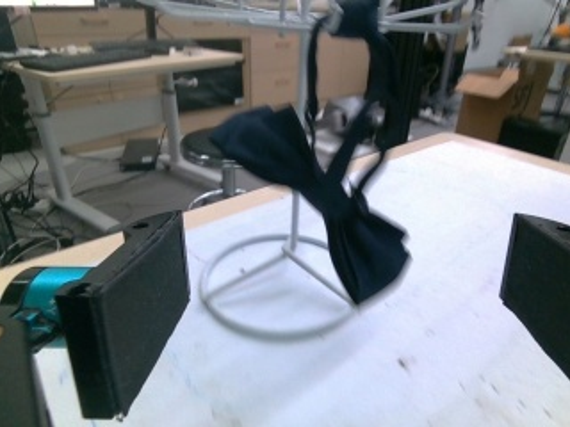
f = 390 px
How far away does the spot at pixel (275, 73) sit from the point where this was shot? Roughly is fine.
3.1 metres.
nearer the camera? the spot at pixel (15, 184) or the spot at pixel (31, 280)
The spot at pixel (31, 280).
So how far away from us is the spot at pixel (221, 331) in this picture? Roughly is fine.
0.3 metres.
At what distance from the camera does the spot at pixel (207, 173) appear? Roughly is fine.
2.1 metres.
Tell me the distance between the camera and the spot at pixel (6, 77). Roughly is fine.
2.1 metres.
